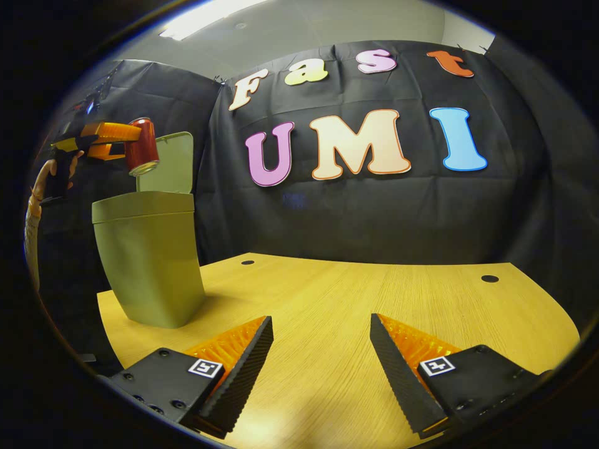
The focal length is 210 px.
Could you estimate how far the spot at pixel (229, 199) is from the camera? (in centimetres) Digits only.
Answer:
110.1
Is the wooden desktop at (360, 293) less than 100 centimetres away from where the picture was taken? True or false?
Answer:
True
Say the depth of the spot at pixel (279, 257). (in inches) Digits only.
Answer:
37.4
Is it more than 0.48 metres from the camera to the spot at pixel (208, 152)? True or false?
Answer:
True
